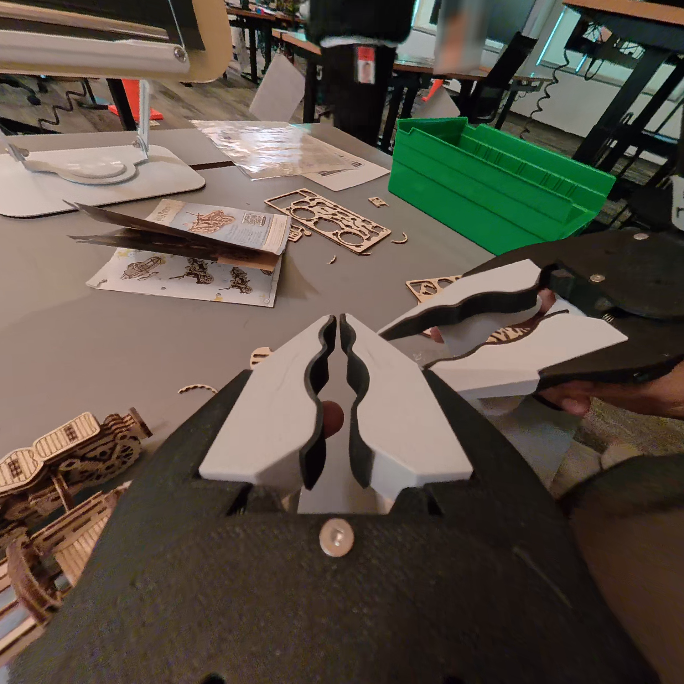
<question>Am I right that the table at <356, 292> is closer to the camera than the green bin at <499, 185>, or not? (Y/N)</question>
<answer>Y.</answer>
<question>Find the depth of the open instruction booklet at <222, 229>.</question>
<answer>Roughly 349 mm.</answer>
<question>Compute the depth of the partly built wooden model at <66, 455> in camera coordinates.</question>
<answer>Roughly 136 mm.</answer>
<question>Guess how far the point at <577, 42> is from the lens.</question>
<answer>Roughly 1247 mm.</answer>
<question>whats closer to the camera the point at <647, 408> or the point at <39, 300></question>
<answer>The point at <647, 408>.</answer>
<question>From where this photo was taken, how far away is the person at <355, 55>?</question>
<answer>Roughly 1093 mm.</answer>
